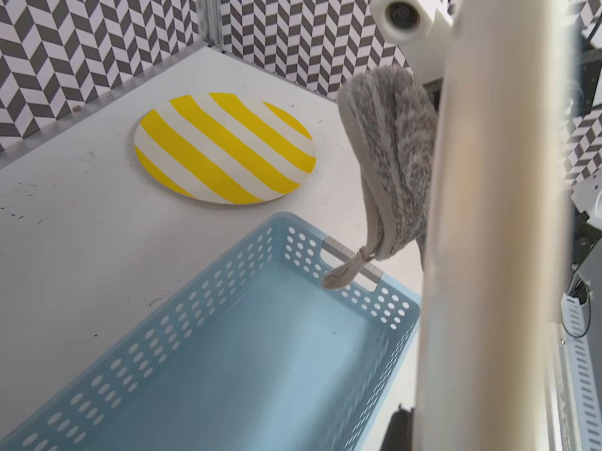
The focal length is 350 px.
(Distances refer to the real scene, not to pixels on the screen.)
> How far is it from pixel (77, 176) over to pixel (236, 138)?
I get 8.1 inches.
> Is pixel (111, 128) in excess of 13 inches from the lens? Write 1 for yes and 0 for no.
1
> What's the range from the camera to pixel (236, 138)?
I'd estimate 24.5 inches.
